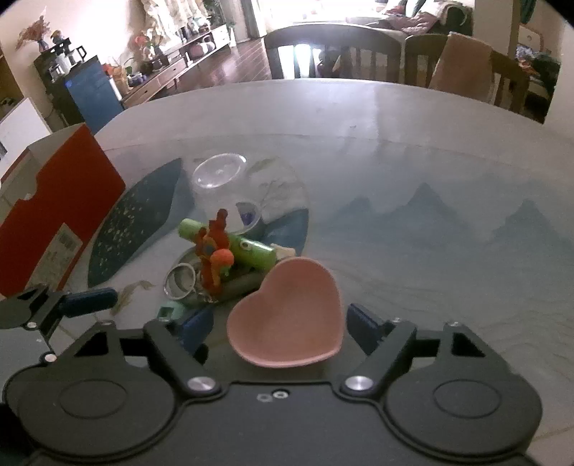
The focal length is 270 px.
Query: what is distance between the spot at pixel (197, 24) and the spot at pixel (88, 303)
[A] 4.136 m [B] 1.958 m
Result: [A] 4.136 m
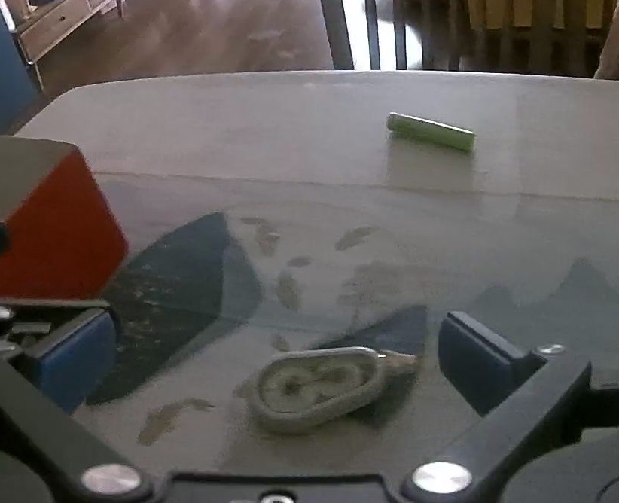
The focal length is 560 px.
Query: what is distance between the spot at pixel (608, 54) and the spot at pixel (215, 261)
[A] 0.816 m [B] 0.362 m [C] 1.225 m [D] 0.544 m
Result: [A] 0.816 m
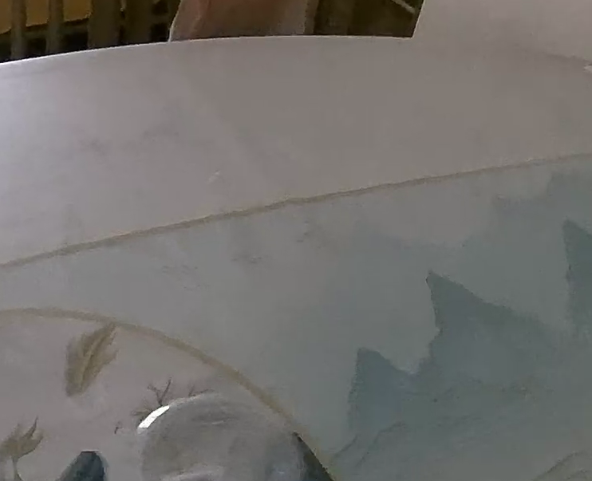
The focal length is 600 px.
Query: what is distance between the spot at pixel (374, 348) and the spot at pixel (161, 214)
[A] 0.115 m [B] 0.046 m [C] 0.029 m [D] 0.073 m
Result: [A] 0.115 m
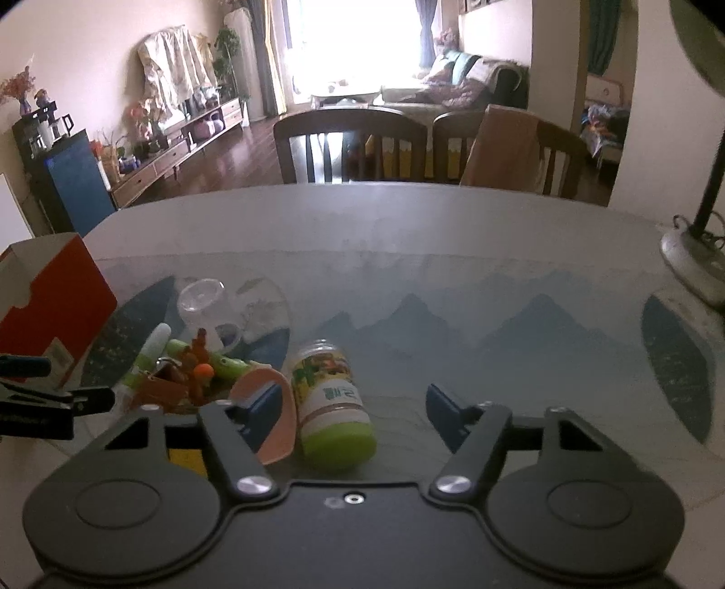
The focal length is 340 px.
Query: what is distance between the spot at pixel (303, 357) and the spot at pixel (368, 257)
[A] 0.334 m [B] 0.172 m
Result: [B] 0.172 m
